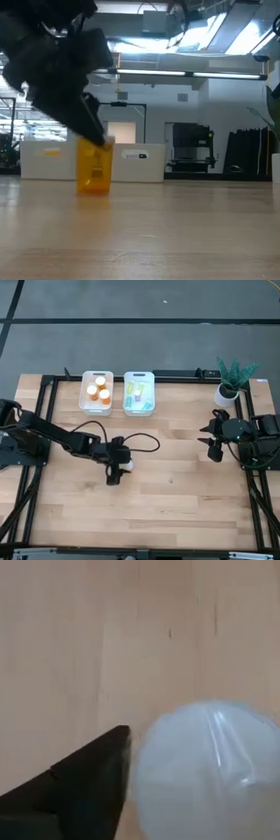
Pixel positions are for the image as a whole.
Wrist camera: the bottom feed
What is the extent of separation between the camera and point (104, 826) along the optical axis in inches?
3.33

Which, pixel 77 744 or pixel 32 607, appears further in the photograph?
pixel 32 607

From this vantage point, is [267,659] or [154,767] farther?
[267,659]

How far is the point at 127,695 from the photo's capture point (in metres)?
0.164

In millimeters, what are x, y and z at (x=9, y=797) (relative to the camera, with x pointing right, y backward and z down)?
(-23, -68, 17)

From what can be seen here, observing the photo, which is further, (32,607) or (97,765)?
(32,607)

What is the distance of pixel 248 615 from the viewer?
17.3 centimetres

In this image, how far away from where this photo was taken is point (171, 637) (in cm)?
17.2

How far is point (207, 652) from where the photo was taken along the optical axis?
0.168 m

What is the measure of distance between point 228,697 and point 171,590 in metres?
0.062

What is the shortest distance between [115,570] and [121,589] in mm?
12

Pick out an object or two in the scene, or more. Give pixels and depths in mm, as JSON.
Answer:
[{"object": "white cap", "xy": [215, 783], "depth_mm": 89}]

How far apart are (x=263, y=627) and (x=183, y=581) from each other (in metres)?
0.047

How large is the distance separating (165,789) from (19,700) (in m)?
0.098

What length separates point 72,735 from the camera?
0.160 m

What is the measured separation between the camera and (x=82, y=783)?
72 millimetres

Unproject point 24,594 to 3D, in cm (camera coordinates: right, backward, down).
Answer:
(-5.6, -18.3, -5.3)

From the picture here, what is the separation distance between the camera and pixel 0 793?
0.154 metres
